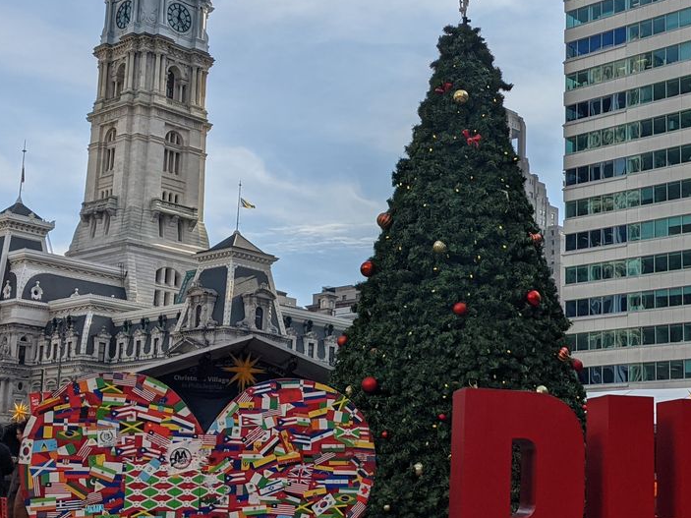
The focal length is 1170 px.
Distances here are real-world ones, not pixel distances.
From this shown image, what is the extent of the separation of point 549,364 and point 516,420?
251 inches

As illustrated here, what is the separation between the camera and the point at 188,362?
75.9ft

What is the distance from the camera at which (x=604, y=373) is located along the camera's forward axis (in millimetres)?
74118

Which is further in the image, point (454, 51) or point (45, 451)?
point (454, 51)

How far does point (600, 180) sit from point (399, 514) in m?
64.3

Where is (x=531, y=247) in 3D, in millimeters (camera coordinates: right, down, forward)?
(2581, -163, 16012)

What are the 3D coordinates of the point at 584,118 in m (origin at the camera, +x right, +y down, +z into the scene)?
(16.12, -9.49, 77.62)

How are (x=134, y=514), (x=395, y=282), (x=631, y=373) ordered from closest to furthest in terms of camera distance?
(x=134, y=514), (x=395, y=282), (x=631, y=373)

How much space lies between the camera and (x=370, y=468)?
365 inches

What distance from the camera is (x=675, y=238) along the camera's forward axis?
70.8 metres

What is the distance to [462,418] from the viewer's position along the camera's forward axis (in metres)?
9.11

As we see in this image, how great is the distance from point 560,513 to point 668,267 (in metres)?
64.7

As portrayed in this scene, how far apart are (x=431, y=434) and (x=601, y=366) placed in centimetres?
6173

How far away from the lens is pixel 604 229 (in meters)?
75.3

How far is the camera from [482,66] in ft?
54.5

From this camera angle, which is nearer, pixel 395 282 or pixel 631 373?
pixel 395 282

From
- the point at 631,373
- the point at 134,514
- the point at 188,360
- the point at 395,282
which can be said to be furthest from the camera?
the point at 631,373

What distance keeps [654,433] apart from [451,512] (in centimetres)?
188

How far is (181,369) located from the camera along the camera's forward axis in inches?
922

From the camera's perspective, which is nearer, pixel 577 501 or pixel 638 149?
pixel 577 501

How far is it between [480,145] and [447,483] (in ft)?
15.4

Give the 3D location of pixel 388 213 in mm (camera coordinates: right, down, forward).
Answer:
(621, -633, 16427)

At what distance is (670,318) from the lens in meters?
70.5
